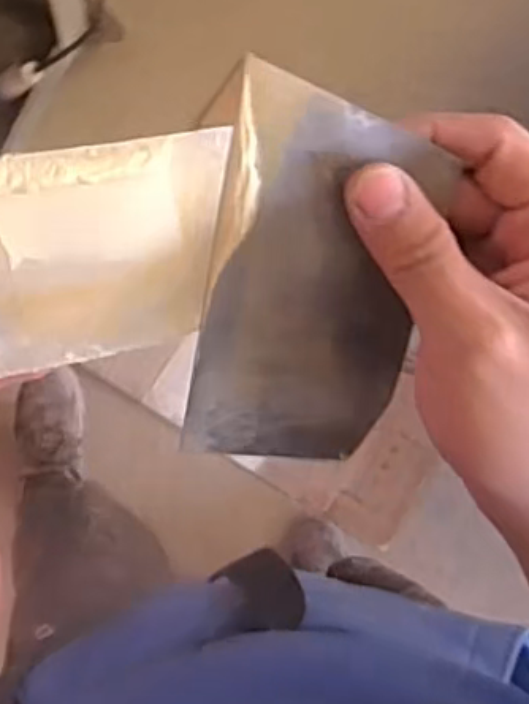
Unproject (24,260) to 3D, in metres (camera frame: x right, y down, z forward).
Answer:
(-0.071, -0.027, 0.263)

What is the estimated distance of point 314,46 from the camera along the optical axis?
2.259 m

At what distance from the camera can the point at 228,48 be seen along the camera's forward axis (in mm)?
2250

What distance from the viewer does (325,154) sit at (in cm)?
28.2

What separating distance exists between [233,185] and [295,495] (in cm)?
133.6

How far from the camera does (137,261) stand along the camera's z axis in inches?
11.17

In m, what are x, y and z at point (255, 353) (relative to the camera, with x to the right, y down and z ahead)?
(-0.004, 0.000, 0.319)

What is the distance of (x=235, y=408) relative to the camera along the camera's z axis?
0.333 m

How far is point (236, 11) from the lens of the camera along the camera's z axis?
7.218 feet

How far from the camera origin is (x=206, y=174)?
27.8 centimetres

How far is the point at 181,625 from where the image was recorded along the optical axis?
1.785ft

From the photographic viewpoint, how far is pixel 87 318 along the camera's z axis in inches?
11.27

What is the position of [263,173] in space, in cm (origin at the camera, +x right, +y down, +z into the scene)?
(-0.1, -5.7, 28.2)

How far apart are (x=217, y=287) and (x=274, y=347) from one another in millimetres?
33
